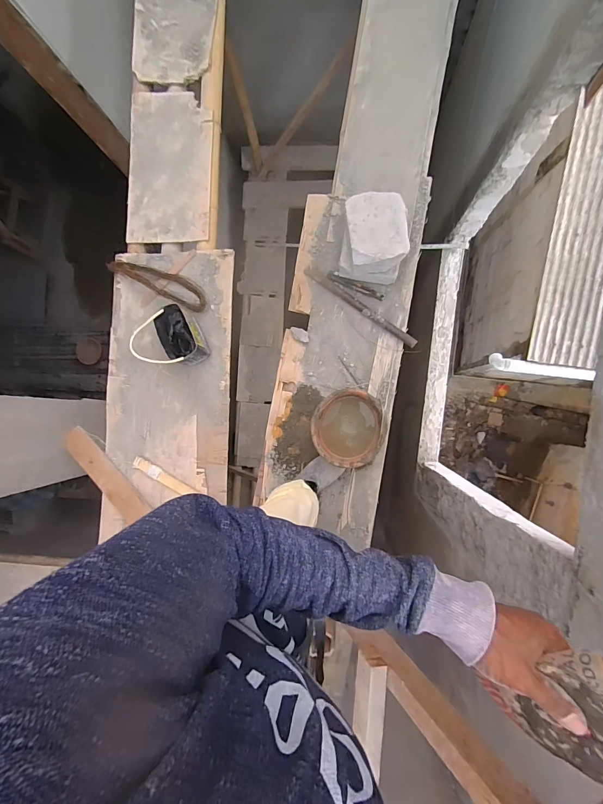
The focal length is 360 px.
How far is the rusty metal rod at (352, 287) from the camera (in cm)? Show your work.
Edges: (328, 275), (384, 296)
Actual size ≈ 21.8 cm
Apparent size = √((384 − 328)² + (296 − 275)²) = 60 px
Depth = focal length × actual size / apparent size = 360 × 21.8 / 60 = 130.8 cm
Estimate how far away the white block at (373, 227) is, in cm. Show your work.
Edges: (377, 192), (377, 271)
Actual size ≈ 25.6 cm
Apparent size = 271 − 192 = 79 px
Depth = focal length × actual size / apparent size = 360 × 25.6 / 79 = 116.7 cm
